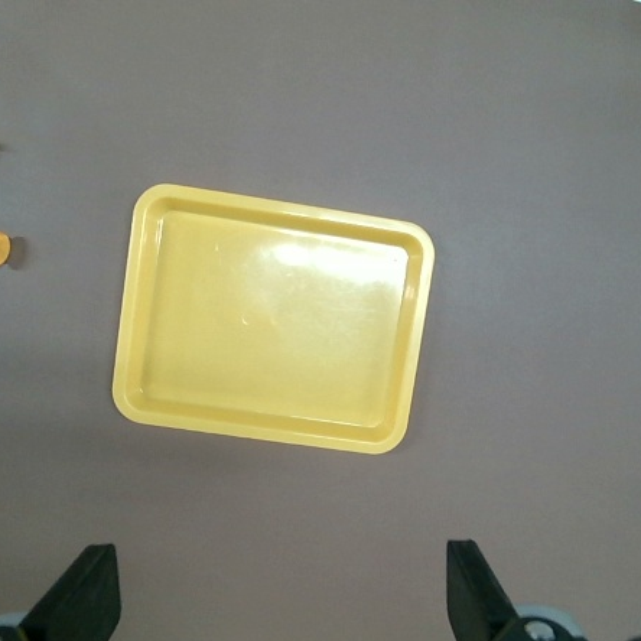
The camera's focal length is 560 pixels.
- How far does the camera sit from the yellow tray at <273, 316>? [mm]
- 644mm.
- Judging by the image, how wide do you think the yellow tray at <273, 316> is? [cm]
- 33.1cm.
